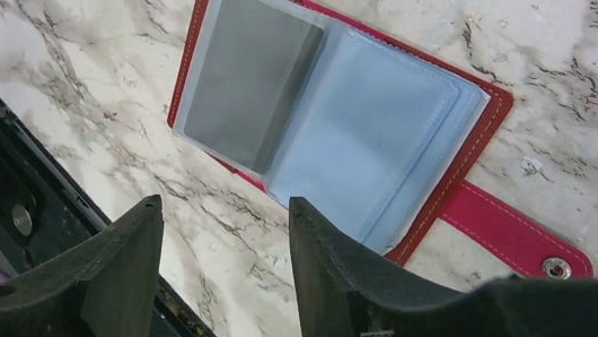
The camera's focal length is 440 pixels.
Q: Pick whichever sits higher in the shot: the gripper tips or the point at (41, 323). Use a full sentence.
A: In the shot, the gripper tips appear higher than the point at (41, 323).
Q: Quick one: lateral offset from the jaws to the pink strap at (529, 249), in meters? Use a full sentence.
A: With respect to the gripper tips, the lateral displacement of the pink strap at (529, 249) is 0.123 meters right.
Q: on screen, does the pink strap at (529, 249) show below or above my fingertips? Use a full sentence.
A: In the picture, the pink strap at (529, 249) is below the fingertips.
